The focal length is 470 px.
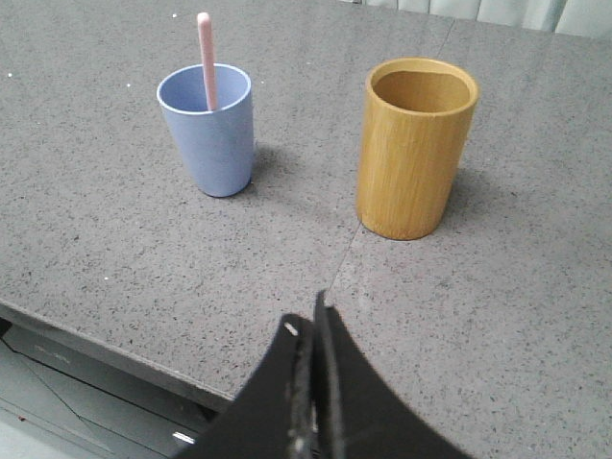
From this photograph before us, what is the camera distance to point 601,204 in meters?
0.45

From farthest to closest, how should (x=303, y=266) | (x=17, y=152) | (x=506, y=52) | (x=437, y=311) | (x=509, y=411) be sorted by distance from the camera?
(x=506, y=52) → (x=17, y=152) → (x=303, y=266) → (x=437, y=311) → (x=509, y=411)

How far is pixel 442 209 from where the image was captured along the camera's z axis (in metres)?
0.41

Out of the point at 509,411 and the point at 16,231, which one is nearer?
the point at 509,411

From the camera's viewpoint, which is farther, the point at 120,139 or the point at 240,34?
the point at 240,34

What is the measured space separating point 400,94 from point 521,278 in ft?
0.59

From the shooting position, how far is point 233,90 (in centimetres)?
42.9

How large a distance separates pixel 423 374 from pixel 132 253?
259 millimetres

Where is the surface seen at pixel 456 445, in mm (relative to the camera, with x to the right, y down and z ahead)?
(95, 136, 306)

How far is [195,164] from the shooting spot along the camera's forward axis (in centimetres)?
42.4

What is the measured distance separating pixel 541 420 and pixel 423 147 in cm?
19.7

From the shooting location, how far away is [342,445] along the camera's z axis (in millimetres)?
65

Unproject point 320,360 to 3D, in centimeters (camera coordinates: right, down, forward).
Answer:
(0.3, 2.5, 9.2)

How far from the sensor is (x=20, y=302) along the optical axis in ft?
1.24

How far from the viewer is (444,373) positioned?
13.28 inches

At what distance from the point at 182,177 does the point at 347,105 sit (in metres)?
0.22

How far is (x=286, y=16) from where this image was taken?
2.378 ft

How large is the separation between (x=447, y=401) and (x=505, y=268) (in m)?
0.13

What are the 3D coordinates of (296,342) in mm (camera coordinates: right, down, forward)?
(-2, 23, 97)

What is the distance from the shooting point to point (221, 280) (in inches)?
15.48

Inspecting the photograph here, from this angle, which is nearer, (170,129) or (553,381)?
(553,381)

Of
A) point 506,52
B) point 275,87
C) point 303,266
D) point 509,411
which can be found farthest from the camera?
point 506,52
